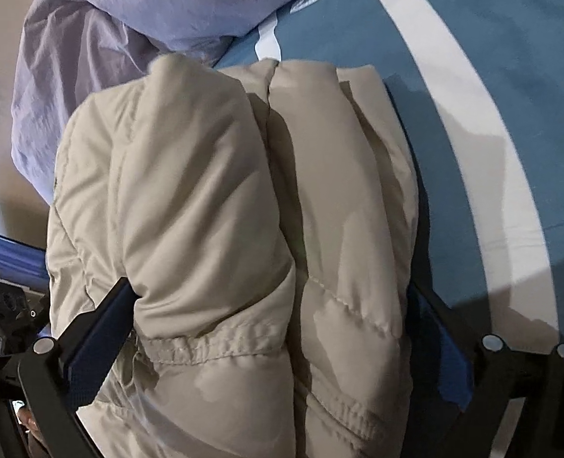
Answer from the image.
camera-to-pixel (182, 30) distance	27.8 cm
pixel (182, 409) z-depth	8.1 cm
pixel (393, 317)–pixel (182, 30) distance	34.6 cm
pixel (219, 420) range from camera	7.8 cm
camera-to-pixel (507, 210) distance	9.9 cm
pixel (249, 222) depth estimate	8.9 cm
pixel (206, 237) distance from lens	8.6 cm
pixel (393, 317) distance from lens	9.0 cm
